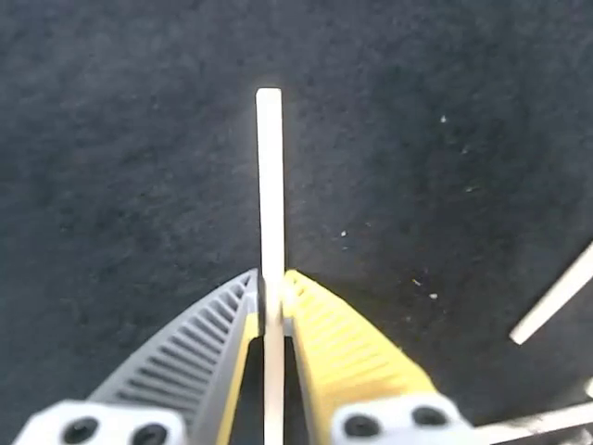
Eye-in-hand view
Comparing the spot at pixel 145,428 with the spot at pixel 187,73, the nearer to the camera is the spot at pixel 145,428.
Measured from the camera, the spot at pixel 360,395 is 3 inches away.
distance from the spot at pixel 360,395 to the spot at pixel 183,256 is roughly 2 inches
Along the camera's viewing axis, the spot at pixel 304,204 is 4 inches out.
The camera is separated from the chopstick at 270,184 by 4 inches.
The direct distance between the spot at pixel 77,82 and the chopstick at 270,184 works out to 2 inches.
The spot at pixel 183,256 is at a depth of 5 inches.
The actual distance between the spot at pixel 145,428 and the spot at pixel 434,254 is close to 3 inches.
